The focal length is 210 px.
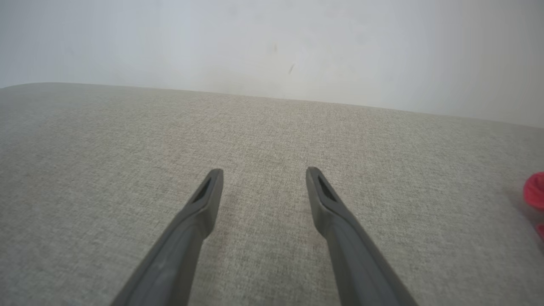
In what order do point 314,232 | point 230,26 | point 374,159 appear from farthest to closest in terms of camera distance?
point 230,26 > point 374,159 > point 314,232

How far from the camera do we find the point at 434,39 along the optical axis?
300 mm

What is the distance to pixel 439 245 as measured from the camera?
0.329ft

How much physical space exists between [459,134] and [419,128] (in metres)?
0.04

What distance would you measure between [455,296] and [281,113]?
18.3 cm

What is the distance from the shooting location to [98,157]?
0.16 meters

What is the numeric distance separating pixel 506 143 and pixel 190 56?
483mm

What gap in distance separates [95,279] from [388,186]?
0.16m

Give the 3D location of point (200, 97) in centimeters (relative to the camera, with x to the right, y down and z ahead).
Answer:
(-9.1, -7.1, 26.9)

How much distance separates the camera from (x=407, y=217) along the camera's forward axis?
11.3 cm

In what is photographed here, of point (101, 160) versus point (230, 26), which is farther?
point (230, 26)

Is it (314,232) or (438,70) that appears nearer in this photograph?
(314,232)

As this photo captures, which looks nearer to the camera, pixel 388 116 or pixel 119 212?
pixel 119 212

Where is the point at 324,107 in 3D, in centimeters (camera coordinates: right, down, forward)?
(6.0, -5.0, 23.3)

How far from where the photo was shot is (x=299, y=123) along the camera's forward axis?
0.664ft

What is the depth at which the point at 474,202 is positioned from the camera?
0.398ft

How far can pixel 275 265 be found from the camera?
0.09 metres

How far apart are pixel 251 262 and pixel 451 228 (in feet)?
0.35

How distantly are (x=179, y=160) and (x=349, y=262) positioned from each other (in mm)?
132

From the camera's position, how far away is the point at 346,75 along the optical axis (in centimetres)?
36.7

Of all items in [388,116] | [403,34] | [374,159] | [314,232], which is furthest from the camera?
[403,34]

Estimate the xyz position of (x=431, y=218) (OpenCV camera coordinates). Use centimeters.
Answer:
(8.8, 3.6, 11.2)

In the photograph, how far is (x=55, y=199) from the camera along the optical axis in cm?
12.3
